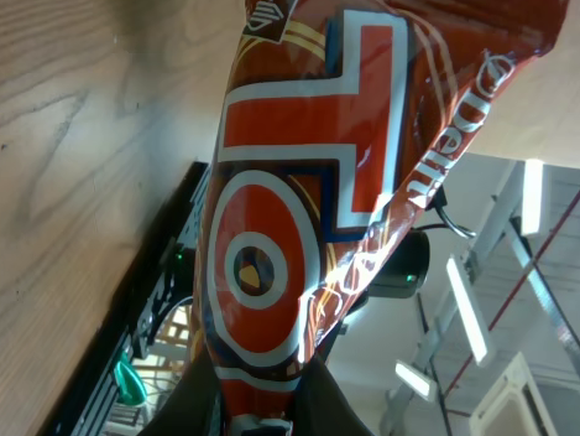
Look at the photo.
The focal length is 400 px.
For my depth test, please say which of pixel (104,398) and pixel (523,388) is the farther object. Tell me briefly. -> Probably pixel (523,388).
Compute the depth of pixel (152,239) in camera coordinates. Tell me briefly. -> 46.1 cm, roughly.
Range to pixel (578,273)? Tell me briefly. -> Estimated at 343.2 cm.
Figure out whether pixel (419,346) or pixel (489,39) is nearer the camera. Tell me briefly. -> Looks like pixel (489,39).
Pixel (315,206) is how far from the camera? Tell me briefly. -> 7.3 cm from the camera.
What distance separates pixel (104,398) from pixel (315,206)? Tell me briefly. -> It comes to 35.5 cm.
